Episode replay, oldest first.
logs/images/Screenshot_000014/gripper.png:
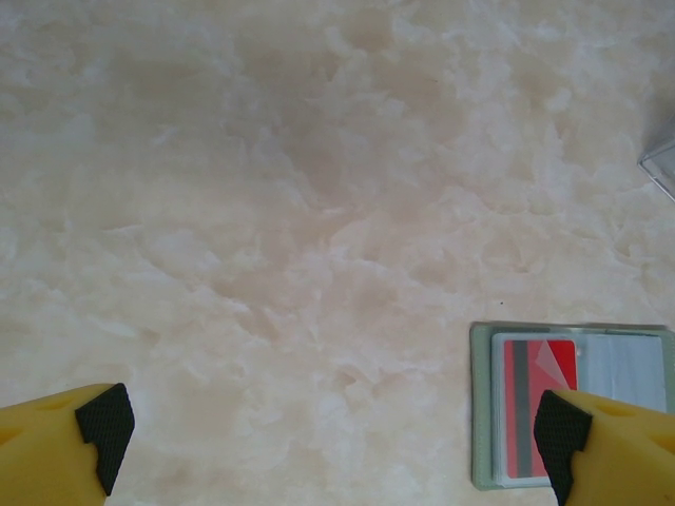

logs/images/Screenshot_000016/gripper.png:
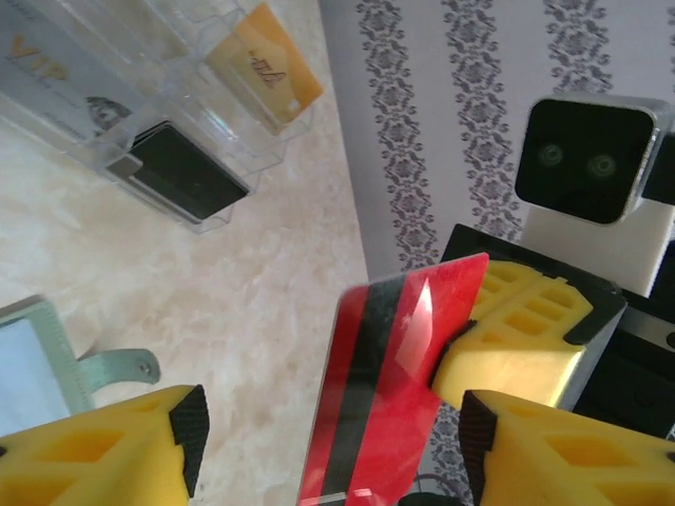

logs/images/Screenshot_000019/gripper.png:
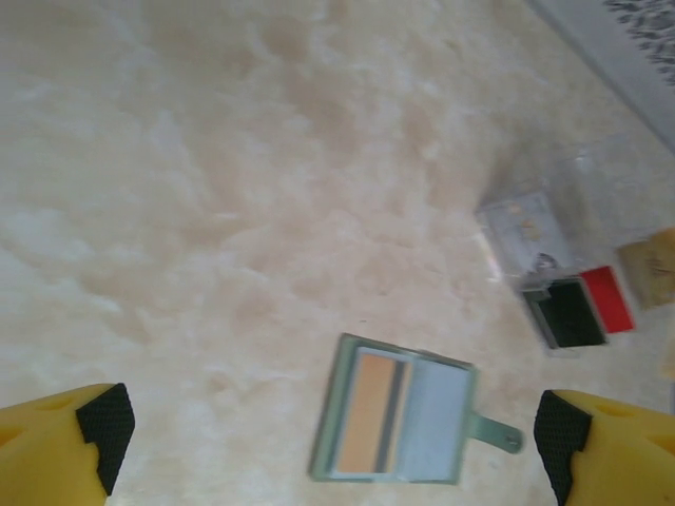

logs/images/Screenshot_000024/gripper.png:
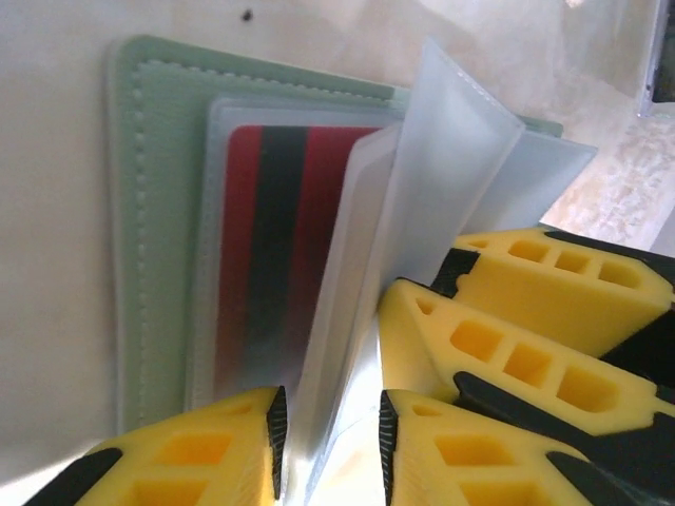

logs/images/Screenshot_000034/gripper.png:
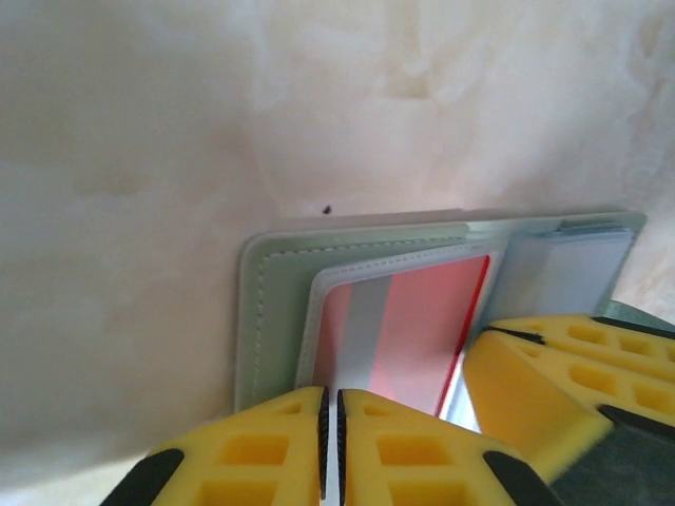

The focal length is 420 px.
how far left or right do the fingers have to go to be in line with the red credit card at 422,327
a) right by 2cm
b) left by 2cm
a

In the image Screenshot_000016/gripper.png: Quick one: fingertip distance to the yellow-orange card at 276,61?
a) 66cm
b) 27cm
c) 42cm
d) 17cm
b

